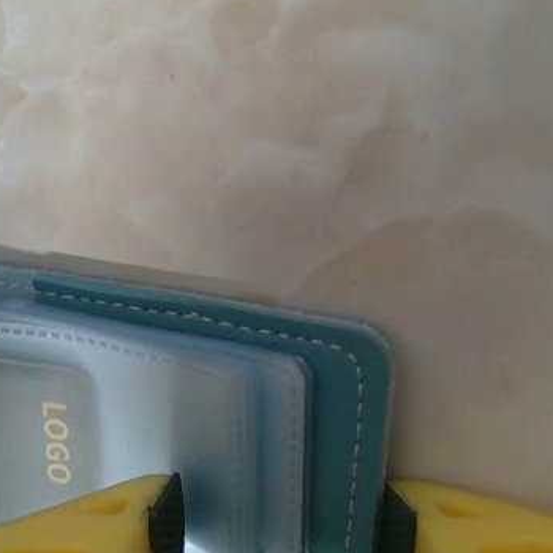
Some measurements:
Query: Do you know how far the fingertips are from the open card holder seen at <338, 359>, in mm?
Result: 27 mm
